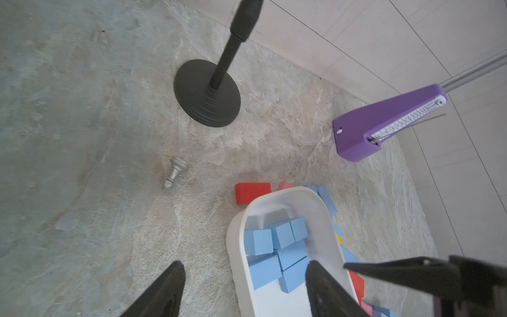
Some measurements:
How far the fingers are from the small silver pawn at (175,173)? 15.9 centimetres
